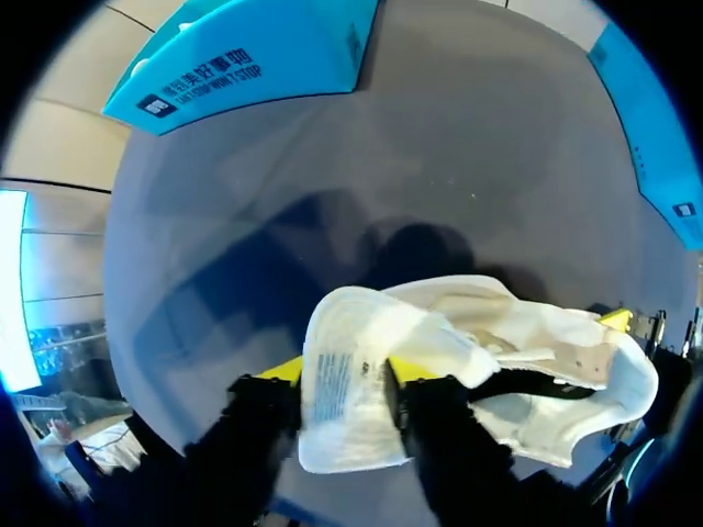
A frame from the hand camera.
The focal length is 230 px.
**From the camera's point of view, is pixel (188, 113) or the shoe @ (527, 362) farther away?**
Pixel (188, 113).

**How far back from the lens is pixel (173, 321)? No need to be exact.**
Roughly 24 cm.

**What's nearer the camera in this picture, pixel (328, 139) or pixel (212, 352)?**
Pixel (328, 139).

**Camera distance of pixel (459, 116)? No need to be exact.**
Roughly 16 cm.

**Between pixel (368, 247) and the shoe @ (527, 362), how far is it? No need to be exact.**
Roughly 16 cm.

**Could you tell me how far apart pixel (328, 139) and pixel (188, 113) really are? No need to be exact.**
Roughly 22 cm.

